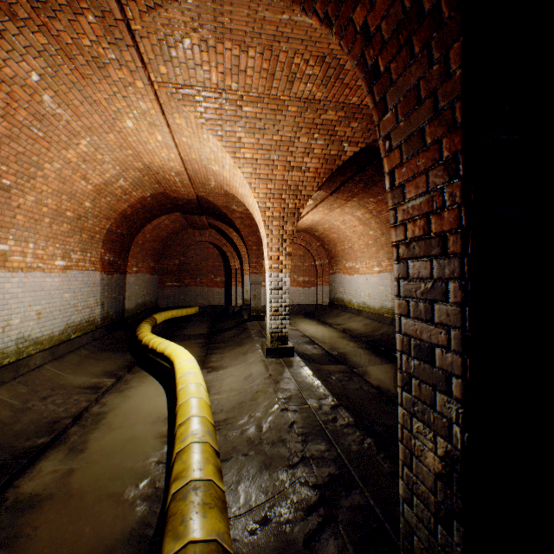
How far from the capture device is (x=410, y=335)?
132cm

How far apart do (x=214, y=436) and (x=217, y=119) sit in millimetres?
4411

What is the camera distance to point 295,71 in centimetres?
358

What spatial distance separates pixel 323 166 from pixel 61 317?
21.5 feet

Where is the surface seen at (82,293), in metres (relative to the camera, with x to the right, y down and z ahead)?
(-5.02, 0.44, 7.16)

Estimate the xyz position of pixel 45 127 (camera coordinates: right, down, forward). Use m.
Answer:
(-3.52, -2.27, 4.21)

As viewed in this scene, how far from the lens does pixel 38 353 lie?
5.37 metres

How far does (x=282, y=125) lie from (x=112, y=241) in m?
6.81

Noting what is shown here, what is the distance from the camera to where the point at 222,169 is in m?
5.84

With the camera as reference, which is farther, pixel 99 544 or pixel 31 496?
pixel 31 496

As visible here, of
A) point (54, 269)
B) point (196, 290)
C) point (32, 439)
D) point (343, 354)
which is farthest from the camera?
point (196, 290)

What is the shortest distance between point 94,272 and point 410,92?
8.71m

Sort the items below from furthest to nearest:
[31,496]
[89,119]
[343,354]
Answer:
[343,354]
[89,119]
[31,496]

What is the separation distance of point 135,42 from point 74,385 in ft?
18.1

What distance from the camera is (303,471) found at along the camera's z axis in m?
2.46

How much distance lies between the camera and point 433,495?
1188 millimetres

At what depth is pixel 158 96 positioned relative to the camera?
4.07 m

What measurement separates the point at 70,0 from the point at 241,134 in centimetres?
249

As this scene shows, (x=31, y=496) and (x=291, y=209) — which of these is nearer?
(x=31, y=496)

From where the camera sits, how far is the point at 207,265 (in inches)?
625

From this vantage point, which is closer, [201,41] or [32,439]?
[201,41]

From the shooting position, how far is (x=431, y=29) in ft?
3.44

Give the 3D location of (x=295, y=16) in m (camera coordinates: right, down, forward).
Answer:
(0.17, -2.41, 2.55)
